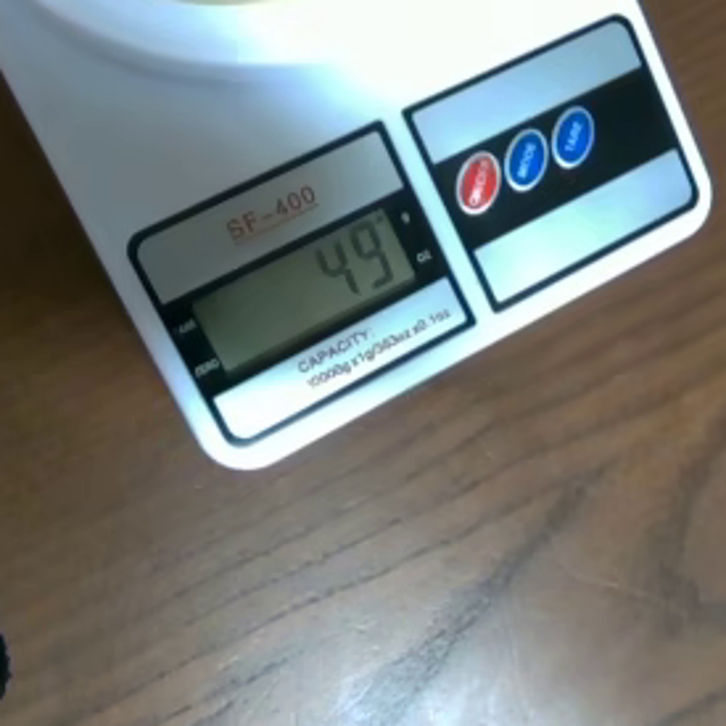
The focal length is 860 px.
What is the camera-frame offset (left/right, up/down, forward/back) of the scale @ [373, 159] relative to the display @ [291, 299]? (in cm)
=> Right 1.9 cm, up 3.4 cm, forward 0.4 cm
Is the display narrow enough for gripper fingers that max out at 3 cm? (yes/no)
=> Yes
